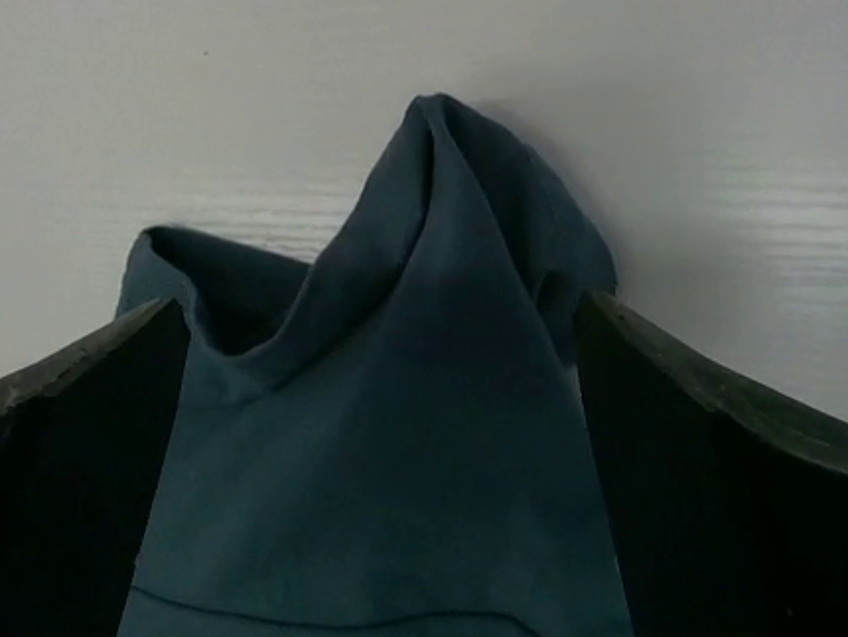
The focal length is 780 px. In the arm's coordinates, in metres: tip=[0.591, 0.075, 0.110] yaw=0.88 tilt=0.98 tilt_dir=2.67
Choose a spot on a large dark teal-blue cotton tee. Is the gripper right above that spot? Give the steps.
Large dark teal-blue cotton tee: at (377, 507)
Where the gripper would land: (451, 301)
Gap right in the picture ≈ -0.025 m
Gap up in the picture ≈ -0.057 m
Picture right, in the arm's axes = (cos(yaw), sin(yaw)) = (cos(0.88), sin(0.88)) = (0.637, 0.771)
Picture up, in the arm's axes = (-sin(yaw), cos(yaw)) = (-0.771, 0.637)
Move = gap right * picture right + gap up * picture up = -0.025 * (0.637, 0.771) + (-0.057) * (-0.771, 0.637) = (0.028, -0.056) m
Target = tip + move = (0.591, 0.075) + (0.028, -0.056) = (0.619, 0.019) m
Distance to move = sqrt(0.028^2 + (-0.056)^2) = 0.063 m
Lined up (within 0.02 m)? 0.063 >= 0.02, so no
